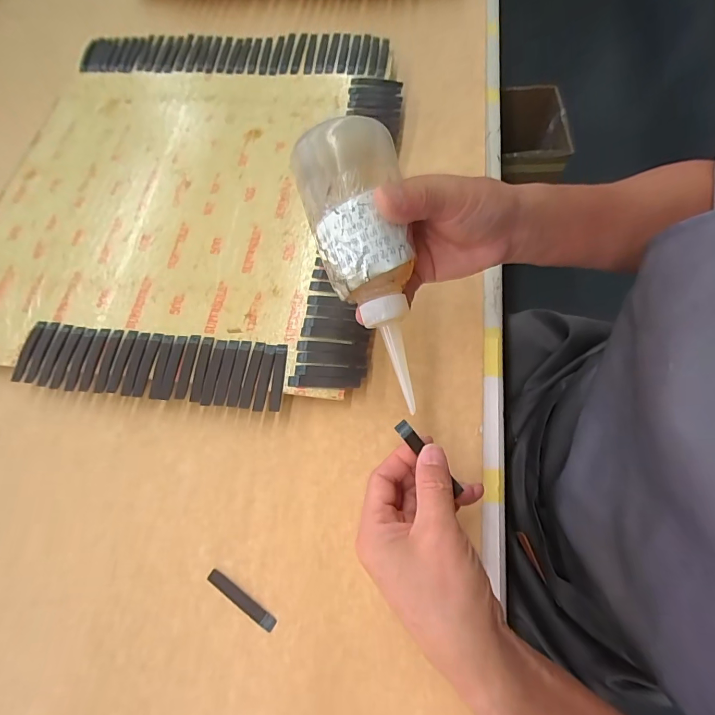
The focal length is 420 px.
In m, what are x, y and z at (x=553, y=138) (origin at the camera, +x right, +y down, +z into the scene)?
(0.534, -0.595, 1.137)

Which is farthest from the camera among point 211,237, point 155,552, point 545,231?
point 211,237

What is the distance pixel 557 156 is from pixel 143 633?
1257 millimetres

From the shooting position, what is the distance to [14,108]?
0.67 meters

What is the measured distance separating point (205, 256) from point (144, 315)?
0.08 meters

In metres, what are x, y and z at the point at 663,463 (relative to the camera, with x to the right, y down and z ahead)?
(0.167, 0.058, 0.228)

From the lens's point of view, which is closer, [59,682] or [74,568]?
[59,682]

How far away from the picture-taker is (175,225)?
41.7cm

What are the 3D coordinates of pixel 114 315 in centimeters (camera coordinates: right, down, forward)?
(-22.1, -3.8, 38.0)

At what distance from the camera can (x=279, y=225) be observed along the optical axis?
1.349ft

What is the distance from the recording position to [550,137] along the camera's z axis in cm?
114.1

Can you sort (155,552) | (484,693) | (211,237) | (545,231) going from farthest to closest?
(211,237), (155,552), (545,231), (484,693)

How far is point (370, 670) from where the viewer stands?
286 millimetres

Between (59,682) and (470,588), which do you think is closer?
(470,588)

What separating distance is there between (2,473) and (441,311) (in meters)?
0.40

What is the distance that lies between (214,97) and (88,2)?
1.109ft

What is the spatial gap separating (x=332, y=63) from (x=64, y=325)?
40.9cm

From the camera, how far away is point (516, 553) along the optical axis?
17.19 inches

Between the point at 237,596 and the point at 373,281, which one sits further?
the point at 237,596

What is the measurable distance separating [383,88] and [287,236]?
0.23 m

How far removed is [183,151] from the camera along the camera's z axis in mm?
453

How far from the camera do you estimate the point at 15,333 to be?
1.245 feet

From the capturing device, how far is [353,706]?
281mm
